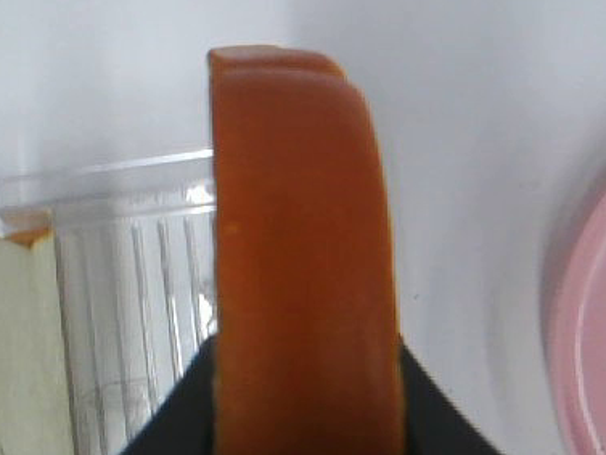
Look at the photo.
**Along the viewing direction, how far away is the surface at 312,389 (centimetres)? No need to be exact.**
Depth: 8 centimetres.

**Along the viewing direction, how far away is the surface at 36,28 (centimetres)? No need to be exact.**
Depth: 33 centimetres.

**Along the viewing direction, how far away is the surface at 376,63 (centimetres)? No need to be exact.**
Depth: 33 centimetres.

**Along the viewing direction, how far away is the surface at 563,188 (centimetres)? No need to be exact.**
Depth: 33 centimetres.

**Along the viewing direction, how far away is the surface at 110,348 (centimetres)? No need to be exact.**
Depth: 34 centimetres.

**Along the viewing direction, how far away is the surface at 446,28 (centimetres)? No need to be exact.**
Depth: 33 centimetres.

